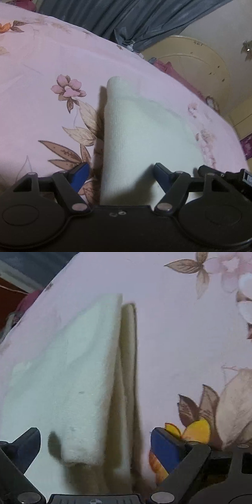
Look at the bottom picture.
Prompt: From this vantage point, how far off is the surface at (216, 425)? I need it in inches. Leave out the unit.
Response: 4.9

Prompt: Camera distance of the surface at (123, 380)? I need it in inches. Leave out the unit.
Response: 6.8

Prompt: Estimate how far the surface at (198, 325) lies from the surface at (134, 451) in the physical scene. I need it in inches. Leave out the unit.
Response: 3.9

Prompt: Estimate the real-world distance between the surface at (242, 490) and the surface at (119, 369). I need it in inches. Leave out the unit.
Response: 4.8

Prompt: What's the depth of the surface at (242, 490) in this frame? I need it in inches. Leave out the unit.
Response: 2.2

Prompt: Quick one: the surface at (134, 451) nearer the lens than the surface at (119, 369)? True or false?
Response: true

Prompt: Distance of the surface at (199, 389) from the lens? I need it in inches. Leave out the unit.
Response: 5.5

